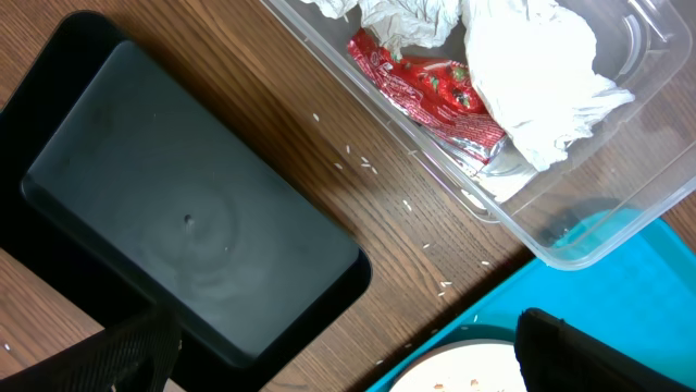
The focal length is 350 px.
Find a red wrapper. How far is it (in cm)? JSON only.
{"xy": [424, 85], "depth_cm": 23.5}
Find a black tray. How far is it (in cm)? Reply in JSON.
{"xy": [76, 260], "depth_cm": 29.6}
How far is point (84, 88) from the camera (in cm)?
27.3
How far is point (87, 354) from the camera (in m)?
0.064
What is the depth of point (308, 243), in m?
0.293
